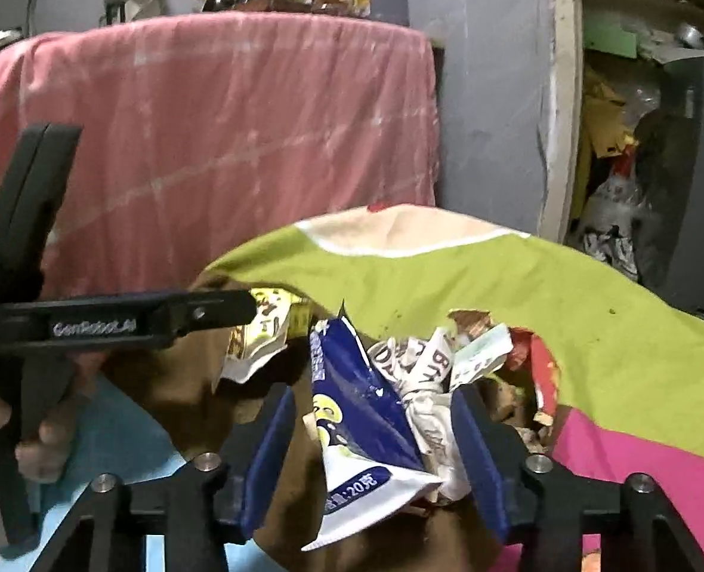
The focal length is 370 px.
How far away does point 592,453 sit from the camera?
0.14 meters

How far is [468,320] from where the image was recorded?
0.638ft

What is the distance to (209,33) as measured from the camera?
0.792 feet

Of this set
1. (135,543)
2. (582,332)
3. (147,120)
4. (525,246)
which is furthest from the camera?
(525,246)

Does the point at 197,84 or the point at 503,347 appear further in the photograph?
the point at 197,84

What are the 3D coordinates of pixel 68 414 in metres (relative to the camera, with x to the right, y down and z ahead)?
(-0.136, 0.059, 0.127)

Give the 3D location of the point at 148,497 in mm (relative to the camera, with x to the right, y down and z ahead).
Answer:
(-48, 49, 66)

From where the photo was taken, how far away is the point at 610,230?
1183 mm

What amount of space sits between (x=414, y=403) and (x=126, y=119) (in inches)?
10.72

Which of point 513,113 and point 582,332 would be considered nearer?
point 582,332

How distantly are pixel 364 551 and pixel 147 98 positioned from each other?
0.32 metres

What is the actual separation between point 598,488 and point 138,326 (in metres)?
0.16

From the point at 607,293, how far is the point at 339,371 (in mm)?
232

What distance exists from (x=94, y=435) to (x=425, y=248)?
283 millimetres

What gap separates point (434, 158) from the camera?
60.5 centimetres

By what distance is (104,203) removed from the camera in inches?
8.86

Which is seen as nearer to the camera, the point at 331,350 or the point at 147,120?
the point at 331,350

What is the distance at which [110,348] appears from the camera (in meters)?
0.12

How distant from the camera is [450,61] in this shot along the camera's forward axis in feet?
1.87

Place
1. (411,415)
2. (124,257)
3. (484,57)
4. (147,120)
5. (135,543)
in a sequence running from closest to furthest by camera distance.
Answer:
(135,543), (411,415), (147,120), (124,257), (484,57)

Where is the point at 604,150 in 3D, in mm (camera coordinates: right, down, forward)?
(1003, -555, 1146)

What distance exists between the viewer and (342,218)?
323 millimetres

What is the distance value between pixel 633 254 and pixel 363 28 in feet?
4.30
